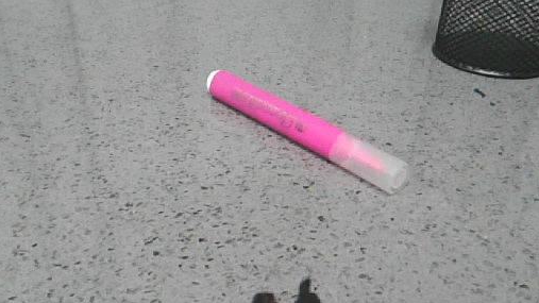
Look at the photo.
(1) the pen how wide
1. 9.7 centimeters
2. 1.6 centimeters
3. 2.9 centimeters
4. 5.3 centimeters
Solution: 2. 1.6 centimeters
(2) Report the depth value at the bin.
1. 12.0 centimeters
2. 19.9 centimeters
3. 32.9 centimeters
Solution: 3. 32.9 centimeters
